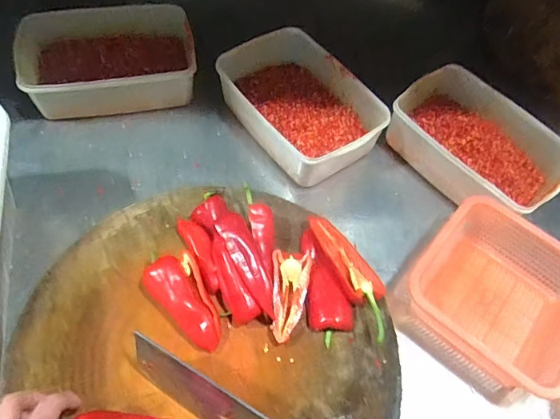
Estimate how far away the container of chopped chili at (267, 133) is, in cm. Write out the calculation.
Edges: (241, 44), (357, 160)
Real span ≈ 27.1 cm
Span in pixels = sqrt((357 - 241)^2 + (160 - 44)^2) = 164 px
Focal length ≈ 450 px
Depth = focal length * real span / span in pixels = 450 * 27.1 / 164 = 74.4 cm
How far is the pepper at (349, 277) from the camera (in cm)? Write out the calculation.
Edges: (308, 217), (384, 328)
Real span ≈ 16.2 cm
Span in pixels = sqrt((384 - 308)^2 + (328 - 217)^2) = 135 px
Depth = focal length * real span / span in pixels = 450 * 16.2 / 135 = 54.0 cm
